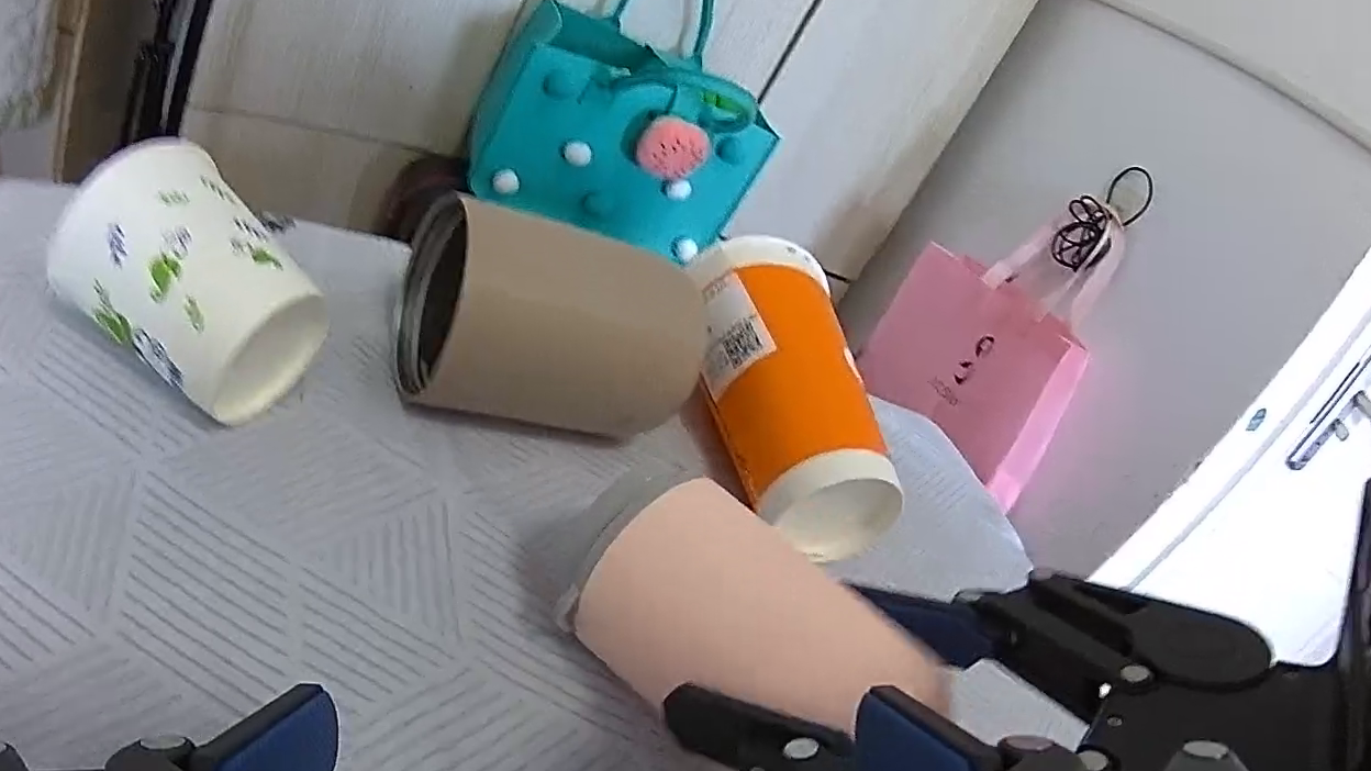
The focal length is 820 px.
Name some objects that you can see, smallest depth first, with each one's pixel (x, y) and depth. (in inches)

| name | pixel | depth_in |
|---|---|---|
| white floral paper cup | [153, 247] | 8.3 |
| brown cup | [505, 313] | 10.1 |
| orange cup | [794, 416] | 12.4 |
| pink gift bag | [994, 356] | 36.7 |

